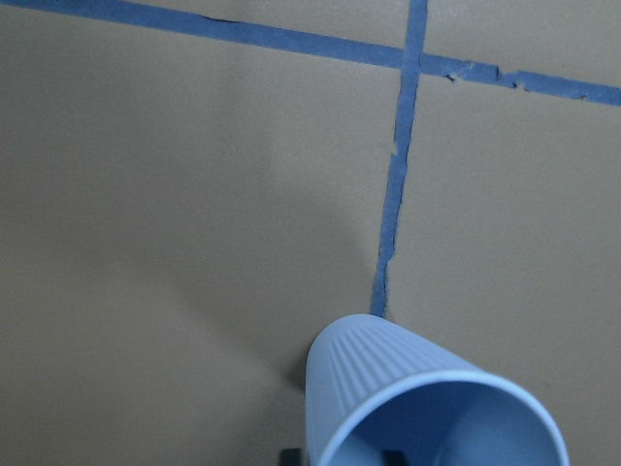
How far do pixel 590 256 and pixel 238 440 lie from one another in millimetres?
218

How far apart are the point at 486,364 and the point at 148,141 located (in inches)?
8.36

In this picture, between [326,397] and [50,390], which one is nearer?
[326,397]

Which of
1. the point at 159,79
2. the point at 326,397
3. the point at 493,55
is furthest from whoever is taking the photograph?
the point at 493,55

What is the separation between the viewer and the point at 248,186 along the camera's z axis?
8.73 inches

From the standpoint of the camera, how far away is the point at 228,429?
233 mm

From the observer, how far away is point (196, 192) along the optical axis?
0.716 feet

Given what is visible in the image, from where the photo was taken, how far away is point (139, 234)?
21.6cm

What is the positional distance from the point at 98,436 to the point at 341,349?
133 mm

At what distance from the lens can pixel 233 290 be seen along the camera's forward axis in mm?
226

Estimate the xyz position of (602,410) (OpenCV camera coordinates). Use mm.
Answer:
(173, 104, 266)

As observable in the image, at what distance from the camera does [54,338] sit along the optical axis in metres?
0.21

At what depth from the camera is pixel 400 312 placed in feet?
0.79

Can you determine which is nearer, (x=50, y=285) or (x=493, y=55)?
(x=50, y=285)

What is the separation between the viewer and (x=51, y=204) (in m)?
0.21

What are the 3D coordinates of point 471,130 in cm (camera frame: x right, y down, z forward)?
(8.4, -5.5, 23.6)

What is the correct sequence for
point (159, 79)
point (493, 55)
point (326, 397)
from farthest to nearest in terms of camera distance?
point (493, 55)
point (159, 79)
point (326, 397)

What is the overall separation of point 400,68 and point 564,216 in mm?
122

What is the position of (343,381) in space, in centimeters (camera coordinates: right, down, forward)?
(1.1, 5.1, 15.9)

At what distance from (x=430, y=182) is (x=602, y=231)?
10.7 cm

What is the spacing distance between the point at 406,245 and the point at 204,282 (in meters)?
0.10

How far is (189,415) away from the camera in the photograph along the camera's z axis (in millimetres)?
229

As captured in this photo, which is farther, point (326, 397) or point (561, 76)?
point (561, 76)
